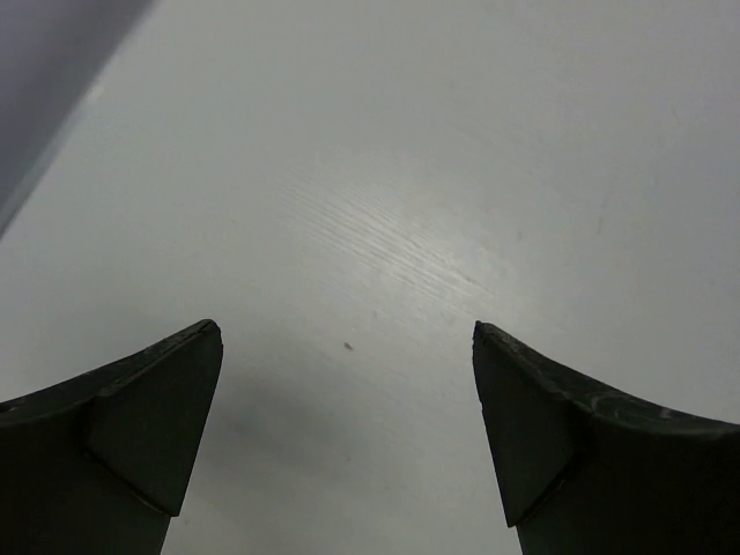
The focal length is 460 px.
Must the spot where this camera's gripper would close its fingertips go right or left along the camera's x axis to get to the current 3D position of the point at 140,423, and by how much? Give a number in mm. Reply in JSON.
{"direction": "left", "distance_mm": 42}

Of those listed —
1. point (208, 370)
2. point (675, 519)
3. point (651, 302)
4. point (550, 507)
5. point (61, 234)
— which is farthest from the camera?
point (651, 302)

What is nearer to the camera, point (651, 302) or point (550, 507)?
point (550, 507)

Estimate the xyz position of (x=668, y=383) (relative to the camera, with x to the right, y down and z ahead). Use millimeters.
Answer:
(233, 77, 340)

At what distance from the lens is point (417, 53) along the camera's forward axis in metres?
0.34

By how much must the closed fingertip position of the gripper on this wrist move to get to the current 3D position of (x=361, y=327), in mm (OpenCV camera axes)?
(5, 16, 179)

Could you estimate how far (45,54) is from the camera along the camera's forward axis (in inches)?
12.83

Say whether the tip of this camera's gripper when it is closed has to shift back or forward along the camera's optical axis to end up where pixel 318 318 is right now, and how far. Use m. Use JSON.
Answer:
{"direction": "forward", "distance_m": 0.178}

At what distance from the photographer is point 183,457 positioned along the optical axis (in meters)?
0.12

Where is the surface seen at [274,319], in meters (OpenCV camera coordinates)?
(-0.062, 0.027, 0.325)

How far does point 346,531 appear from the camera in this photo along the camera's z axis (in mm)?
319

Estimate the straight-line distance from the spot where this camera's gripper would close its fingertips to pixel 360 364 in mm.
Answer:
183

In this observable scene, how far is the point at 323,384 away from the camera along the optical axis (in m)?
0.33

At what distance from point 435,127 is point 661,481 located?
0.32 metres

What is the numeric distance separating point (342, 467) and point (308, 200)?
0.635 ft

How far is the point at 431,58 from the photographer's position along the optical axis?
34.5 cm

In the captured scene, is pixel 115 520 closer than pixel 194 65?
Yes

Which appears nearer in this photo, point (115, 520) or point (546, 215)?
point (115, 520)

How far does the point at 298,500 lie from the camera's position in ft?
1.04

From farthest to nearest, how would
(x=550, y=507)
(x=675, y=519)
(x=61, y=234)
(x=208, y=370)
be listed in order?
(x=61, y=234)
(x=208, y=370)
(x=550, y=507)
(x=675, y=519)

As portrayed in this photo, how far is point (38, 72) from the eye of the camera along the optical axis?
0.33 meters

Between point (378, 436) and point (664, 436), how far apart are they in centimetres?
28.6

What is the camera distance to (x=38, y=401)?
0.268 feet

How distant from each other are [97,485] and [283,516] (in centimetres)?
26.8

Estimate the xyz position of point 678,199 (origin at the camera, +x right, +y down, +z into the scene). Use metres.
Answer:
(0.247, -0.064, 0.350)

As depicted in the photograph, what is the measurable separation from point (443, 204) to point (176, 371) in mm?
261

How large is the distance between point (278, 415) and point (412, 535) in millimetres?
129
